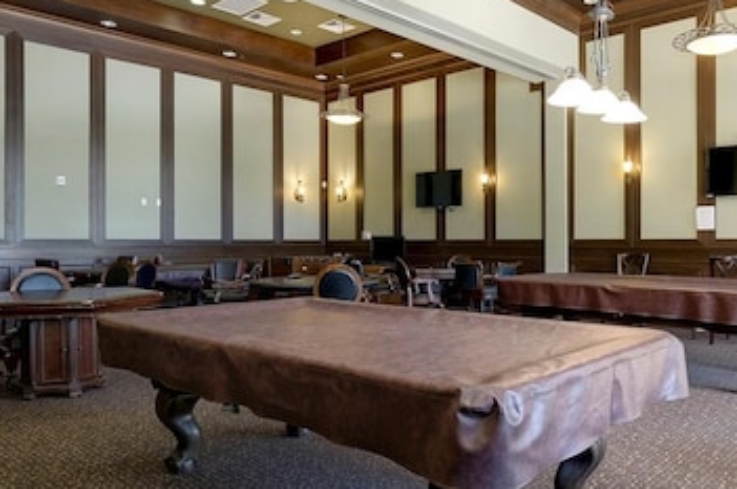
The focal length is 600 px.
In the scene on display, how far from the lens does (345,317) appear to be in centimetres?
296

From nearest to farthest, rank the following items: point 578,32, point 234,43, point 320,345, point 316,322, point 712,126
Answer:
point 320,345 < point 316,322 < point 712,126 < point 578,32 < point 234,43

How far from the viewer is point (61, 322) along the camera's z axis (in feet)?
15.6

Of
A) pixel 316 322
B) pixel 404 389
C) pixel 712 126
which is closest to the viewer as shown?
pixel 404 389

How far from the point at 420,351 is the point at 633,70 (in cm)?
700

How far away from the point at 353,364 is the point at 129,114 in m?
8.92

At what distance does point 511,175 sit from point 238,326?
23.6ft

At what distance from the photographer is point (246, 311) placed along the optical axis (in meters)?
3.20

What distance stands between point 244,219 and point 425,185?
322 cm

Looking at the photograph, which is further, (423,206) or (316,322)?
(423,206)

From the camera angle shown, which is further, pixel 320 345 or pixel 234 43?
pixel 234 43

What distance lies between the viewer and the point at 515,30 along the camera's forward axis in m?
7.11

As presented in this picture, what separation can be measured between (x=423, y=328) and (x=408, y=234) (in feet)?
26.9

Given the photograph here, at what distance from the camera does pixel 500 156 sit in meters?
9.31

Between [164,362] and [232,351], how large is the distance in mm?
499

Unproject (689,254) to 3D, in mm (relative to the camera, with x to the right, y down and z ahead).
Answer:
(4027, 131, 7004)

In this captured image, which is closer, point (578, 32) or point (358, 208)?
point (578, 32)

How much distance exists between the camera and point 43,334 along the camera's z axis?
475 cm

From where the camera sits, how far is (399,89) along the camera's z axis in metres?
10.9

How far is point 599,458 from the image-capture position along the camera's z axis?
7.01 ft

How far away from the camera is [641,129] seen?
752 centimetres

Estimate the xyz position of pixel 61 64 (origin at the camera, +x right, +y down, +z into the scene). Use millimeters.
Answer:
(-4159, -2480, 9064)

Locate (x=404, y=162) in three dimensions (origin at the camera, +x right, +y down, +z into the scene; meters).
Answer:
(0.70, -1.45, 10.80)
